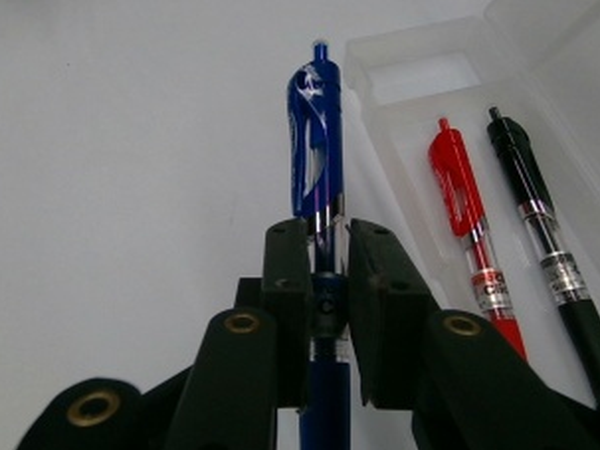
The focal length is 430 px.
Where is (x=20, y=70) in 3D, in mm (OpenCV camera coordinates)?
(-147, -82, 219)

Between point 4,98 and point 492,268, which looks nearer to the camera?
point 492,268

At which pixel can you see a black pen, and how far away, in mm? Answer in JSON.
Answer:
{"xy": [539, 217], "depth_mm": 181}

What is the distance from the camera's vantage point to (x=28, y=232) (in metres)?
0.181

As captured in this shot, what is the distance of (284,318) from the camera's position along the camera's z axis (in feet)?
0.244

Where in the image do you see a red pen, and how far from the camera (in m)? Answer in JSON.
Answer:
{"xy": [462, 195], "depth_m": 0.181}

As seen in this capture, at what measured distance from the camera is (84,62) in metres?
0.222

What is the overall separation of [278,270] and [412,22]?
0.211 m

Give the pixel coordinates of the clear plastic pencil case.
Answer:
(559, 104)

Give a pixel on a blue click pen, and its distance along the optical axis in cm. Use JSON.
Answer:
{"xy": [315, 145], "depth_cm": 11.0}

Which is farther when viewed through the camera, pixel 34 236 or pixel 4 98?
pixel 4 98

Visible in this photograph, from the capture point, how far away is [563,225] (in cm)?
19.1

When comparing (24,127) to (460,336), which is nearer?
(460,336)

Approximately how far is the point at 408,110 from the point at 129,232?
0.140 meters

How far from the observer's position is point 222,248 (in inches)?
7.12

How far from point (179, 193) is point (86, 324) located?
6.6cm

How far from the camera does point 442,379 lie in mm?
62

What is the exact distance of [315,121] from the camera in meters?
0.113

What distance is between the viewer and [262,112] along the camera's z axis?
212mm

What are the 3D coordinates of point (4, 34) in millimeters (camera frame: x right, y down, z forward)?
(-164, -106, 229)
